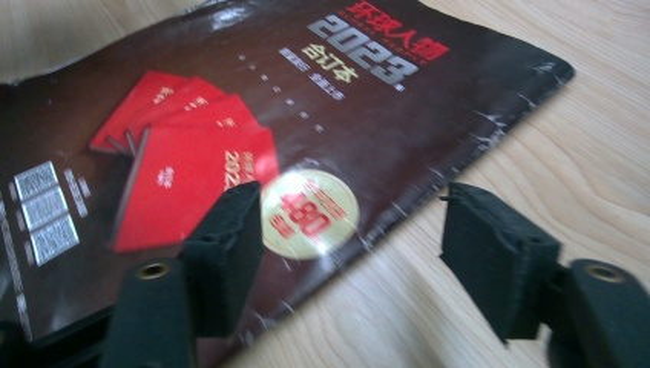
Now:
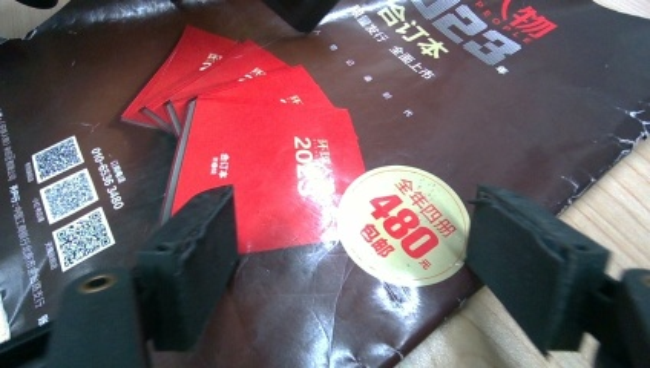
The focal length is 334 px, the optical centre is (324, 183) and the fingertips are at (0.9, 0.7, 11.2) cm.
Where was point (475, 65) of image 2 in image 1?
[378, 85]
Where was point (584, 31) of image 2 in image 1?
[469, 52]
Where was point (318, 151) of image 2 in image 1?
[243, 162]
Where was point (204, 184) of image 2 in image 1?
[152, 193]
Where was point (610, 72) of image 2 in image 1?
[482, 86]
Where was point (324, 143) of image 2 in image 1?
[249, 156]
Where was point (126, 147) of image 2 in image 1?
[92, 169]
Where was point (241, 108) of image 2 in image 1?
[186, 131]
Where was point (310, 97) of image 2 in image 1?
[241, 119]
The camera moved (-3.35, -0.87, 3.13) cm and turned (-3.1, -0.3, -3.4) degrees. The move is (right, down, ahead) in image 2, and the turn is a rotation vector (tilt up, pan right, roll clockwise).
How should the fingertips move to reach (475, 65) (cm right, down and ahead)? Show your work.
In image 1: (378, 85)
Lens distortion: small
Corrected for the turn = (378, 85) rotated by (3.1, 0.3, 3.4) degrees = (387, 68)
Parallax in x = 387 − 475 = -88 px
Pixels from centre = 387 − 324 = 63 px
Depth = (focal length × move right − pixels from centre × move ahead) / parallax = (334 × (-3.35) − 63 × 3.13) / (-88) = (-1118.9 − 197.19) / (-88) = -1316.09 / (-88) = 15.0 cm
Right of the camera = (x − centre x) × depth / focal length = (475 − 324) × 15.0 / 334 = 6.8 cm
Down from the camera = (y − centre y) × depth / focal length = (65 − 183) × 15.0 / 334 = -5.3 cm
From the fingertips = (right, down, depth) − fingertips = (6.8, -5.3, 15.0) − (0.9, 0.7, 11.2) = (5.9, -6.0, 3.8) cm
If I closed now, would that point be between the fingertips? no
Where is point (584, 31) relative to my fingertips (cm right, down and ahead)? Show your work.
In image 1: (469, 52)
Lens distortion: small
Corrected for the turn = (469, 52) rotated by (3.1, 0.3, 3.4) degrees = (483, 40)
Parallax in x = 483 − 584 = -101 px
Pixels from centre = 483 − 324 = 159 px
Depth = (focal length × move right − pixels from centre × move ahead) / parallax = (334 × (-3.35) − 159 × 3.13) / (-101) = (-1118.9 − 497.67) / (-101) = -1616.57 / (-101) = 16.0 cm
Right of the camera ≈ 12.6 cm
Down from the camera ≈ -7.4 cm
From the fingertips = (right, down, depth) − fingertips = (12.6, -7.4, 16.0) − (0.9, 0.7, 11.2) = (11.7, -8.1, 4.8) cm
If I closed now, would that point be between the fingertips? no
